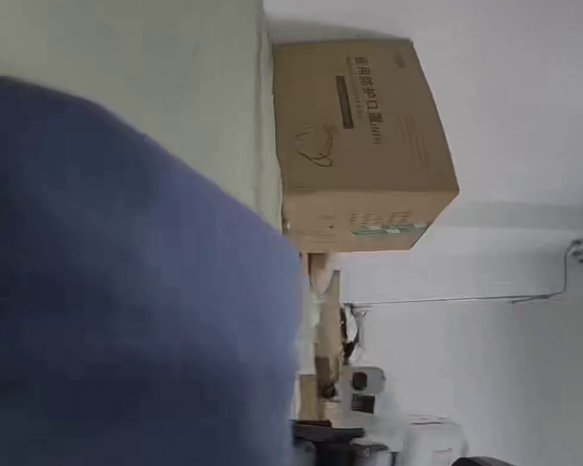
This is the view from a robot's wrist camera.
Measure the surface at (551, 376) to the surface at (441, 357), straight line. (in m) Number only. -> 1.39
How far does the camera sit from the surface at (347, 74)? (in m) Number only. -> 1.01
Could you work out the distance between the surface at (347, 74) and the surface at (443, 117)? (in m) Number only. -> 0.68
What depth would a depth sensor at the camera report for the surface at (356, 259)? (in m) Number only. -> 3.03
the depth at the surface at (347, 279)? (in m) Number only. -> 3.00
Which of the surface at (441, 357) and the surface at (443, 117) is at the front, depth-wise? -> surface at (443, 117)
